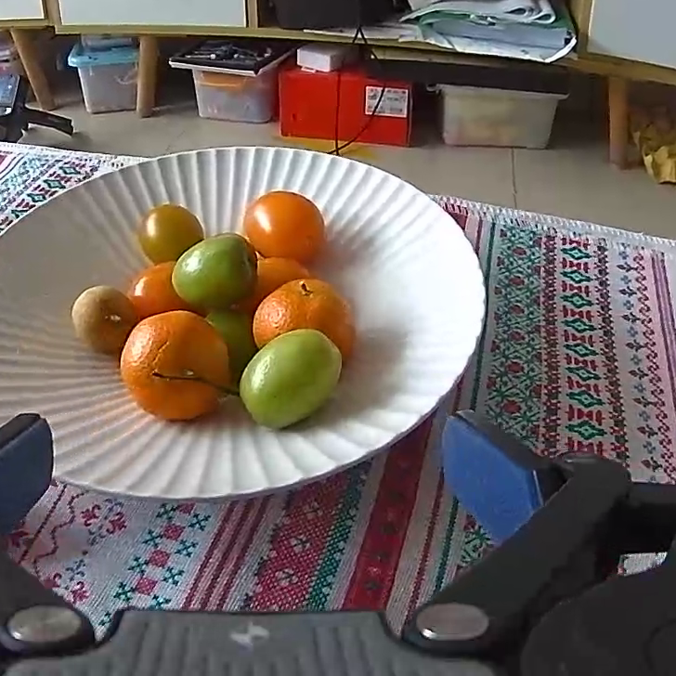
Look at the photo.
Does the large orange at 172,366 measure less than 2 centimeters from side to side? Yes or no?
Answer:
no
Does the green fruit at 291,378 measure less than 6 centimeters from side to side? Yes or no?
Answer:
yes
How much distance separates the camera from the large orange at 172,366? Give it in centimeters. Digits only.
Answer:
22.6
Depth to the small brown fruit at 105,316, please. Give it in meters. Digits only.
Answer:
0.265
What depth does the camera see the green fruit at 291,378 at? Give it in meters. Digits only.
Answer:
0.216
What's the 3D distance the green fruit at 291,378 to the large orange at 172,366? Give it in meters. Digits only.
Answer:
0.040
